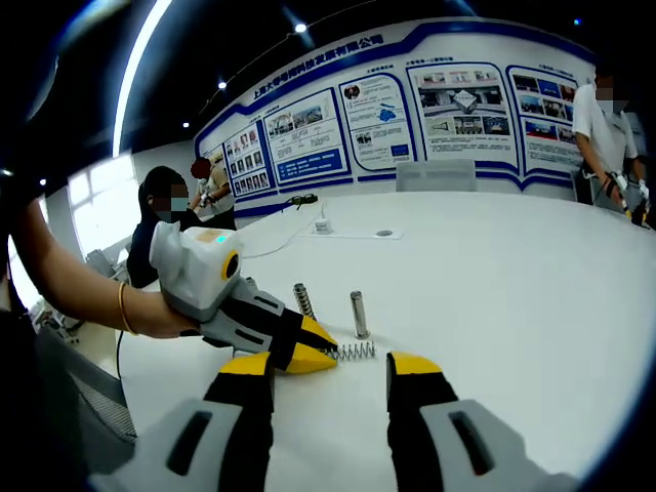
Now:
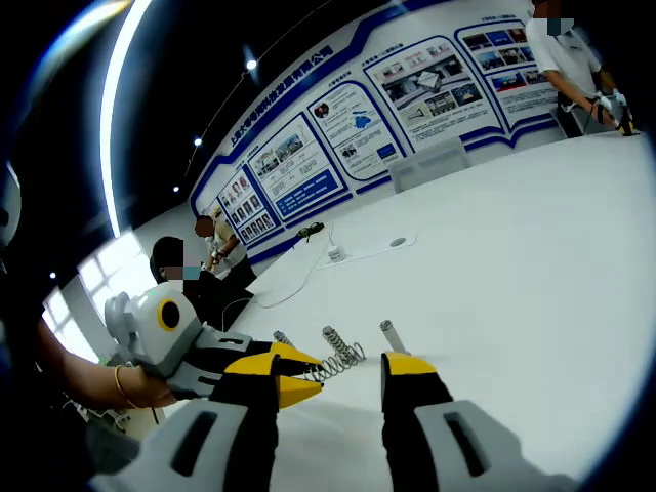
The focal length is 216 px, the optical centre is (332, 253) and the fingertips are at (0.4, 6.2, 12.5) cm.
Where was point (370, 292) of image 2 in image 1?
[347, 268]
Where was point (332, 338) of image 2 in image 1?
[301, 296]
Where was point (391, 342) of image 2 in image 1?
[357, 312]
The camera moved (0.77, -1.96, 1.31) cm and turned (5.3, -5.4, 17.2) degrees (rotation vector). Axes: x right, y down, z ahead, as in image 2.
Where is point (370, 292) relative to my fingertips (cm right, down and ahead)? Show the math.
Match in image 1: (347, 268)
Lens distortion: too large to triangulate
Estimated depth ≈ 36.5 cm
Right of the camera ≈ 6.7 cm
Down from the camera ≈ 6.8 cm
Offset = (right, down, depth) − fingertips = (6.7, 6.8, 36.5) − (0.4, 6.2, 12.5) = (6.3, 0.6, 24.0) cm
Between the fingers? no
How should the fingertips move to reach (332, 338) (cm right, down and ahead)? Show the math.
Match in image 1: (301, 296)
Lens distortion: too large to triangulate
Estimated depth ≈ 23.0 cm
Right of the camera ≈ 0.1 cm
Down from the camera ≈ 9.6 cm
Offset = (right, down, depth) − fingertips = (0.1, 9.6, 23.0) − (0.4, 6.2, 12.5) = (-0.3, 3.4, 10.5) cm
Between the fingers? no
